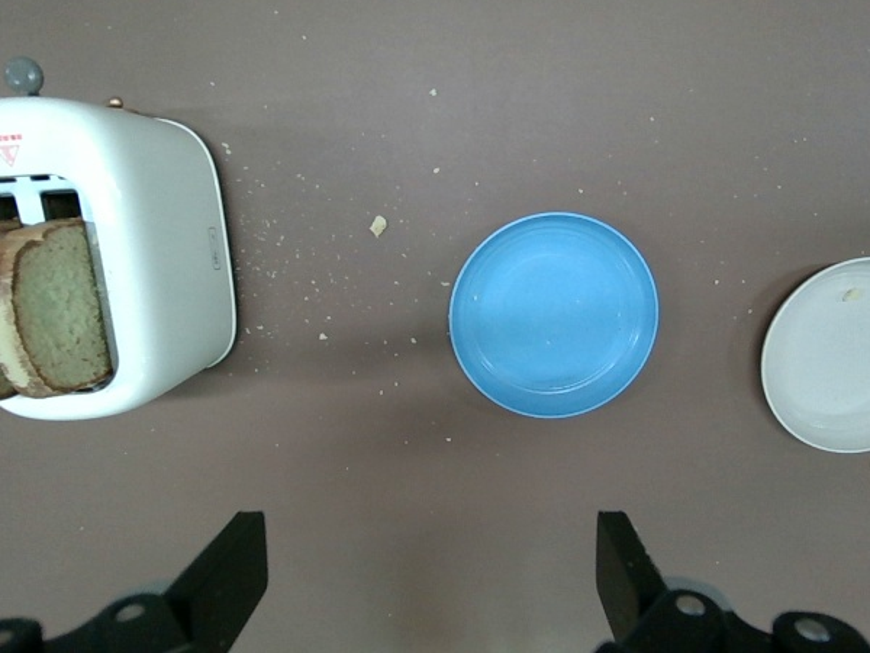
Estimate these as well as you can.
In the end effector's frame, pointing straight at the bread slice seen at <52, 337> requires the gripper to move up.
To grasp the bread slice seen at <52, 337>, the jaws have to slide left.
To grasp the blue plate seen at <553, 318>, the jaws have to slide right.
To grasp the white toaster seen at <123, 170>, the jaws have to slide left.
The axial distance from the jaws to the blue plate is 0.391 metres.
